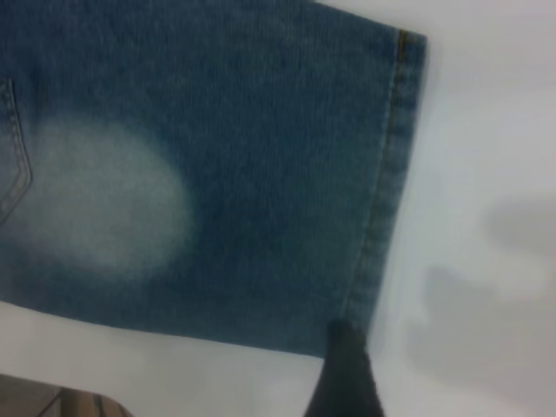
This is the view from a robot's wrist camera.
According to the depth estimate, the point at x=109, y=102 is 35.9 cm from the camera.
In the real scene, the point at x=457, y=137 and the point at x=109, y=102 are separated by 22.5 cm, point to point.
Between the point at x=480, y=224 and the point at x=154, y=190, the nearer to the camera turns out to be the point at x=480, y=224.
